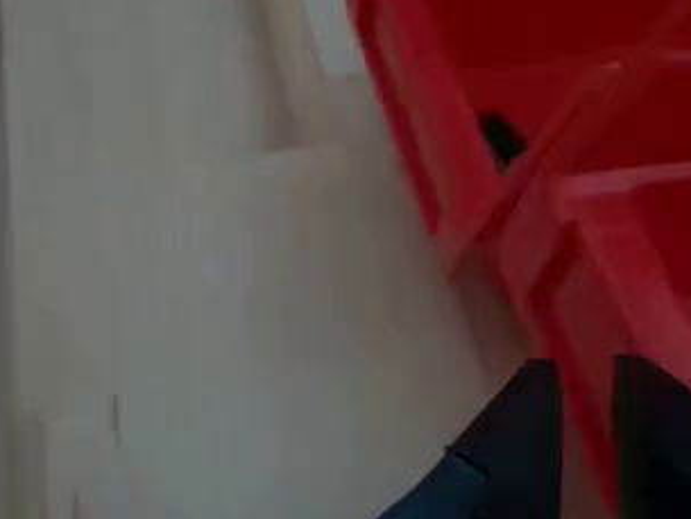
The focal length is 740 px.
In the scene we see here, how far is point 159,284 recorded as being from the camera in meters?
0.21

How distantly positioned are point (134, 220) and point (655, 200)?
0.470 ft

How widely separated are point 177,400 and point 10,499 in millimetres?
41

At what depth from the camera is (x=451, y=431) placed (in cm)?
19.0

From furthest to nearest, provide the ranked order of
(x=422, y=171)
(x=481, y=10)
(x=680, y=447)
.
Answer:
1. (x=481, y=10)
2. (x=422, y=171)
3. (x=680, y=447)

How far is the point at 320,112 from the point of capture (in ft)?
0.79

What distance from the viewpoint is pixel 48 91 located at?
24.2 cm

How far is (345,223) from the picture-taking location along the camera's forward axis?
22.0 cm

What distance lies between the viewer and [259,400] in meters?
0.20

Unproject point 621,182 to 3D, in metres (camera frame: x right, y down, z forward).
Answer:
(0.052, -0.015, 0.133)

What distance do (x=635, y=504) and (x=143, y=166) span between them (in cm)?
18.1

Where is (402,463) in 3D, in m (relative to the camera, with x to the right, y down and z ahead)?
(0.015, 0.051, 0.186)

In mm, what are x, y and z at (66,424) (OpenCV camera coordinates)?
(-65, 40, 193)

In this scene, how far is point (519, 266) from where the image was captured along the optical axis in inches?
5.72

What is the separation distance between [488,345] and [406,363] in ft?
0.08

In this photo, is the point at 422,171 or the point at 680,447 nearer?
the point at 680,447

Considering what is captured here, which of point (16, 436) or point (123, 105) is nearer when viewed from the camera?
point (16, 436)

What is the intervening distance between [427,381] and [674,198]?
8.4 centimetres

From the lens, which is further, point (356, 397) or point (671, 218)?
point (356, 397)

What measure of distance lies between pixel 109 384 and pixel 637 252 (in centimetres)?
13.4

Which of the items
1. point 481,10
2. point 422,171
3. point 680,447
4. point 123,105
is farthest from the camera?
point 123,105

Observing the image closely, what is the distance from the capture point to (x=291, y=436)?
0.19 meters

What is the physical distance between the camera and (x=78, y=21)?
0.26 m
